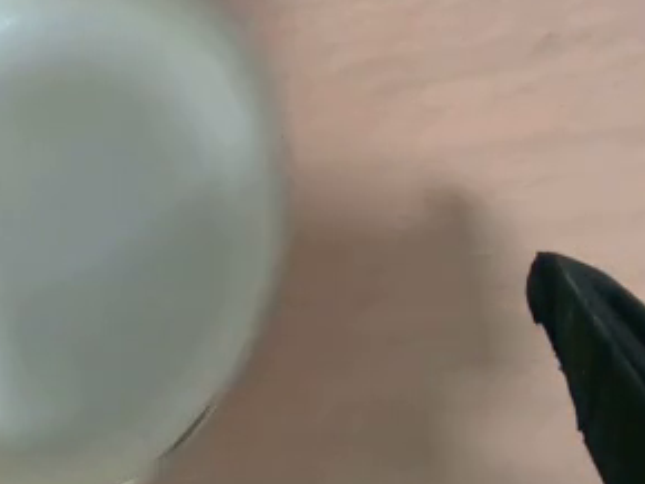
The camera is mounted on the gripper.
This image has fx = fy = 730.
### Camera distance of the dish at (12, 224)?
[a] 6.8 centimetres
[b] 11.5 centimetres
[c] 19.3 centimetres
[c] 19.3 centimetres

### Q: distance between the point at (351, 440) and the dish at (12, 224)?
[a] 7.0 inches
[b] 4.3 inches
[b] 4.3 inches

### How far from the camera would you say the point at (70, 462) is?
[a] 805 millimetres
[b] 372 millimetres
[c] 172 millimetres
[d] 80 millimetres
[c] 172 millimetres

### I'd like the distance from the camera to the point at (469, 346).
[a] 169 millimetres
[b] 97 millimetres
[a] 169 millimetres

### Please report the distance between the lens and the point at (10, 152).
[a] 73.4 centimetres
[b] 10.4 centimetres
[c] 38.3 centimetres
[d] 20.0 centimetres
[d] 20.0 centimetres

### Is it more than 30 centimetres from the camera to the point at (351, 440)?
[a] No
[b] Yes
[a] No

